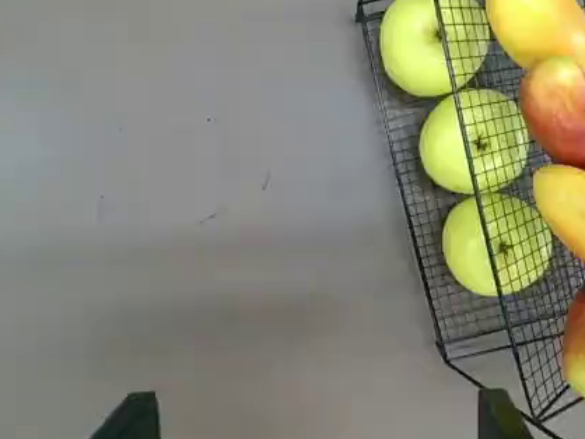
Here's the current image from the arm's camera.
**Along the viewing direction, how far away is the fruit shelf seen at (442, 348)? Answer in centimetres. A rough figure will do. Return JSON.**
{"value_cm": 63}

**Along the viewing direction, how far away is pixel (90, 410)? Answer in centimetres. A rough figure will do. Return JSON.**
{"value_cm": 68}

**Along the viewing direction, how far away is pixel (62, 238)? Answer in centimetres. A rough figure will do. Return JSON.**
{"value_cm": 66}

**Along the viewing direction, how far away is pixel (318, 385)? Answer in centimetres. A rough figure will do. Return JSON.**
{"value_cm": 65}

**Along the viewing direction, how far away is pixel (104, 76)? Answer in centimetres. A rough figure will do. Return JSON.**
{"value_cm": 64}

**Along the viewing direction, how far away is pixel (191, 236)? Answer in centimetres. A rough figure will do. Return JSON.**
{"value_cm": 65}

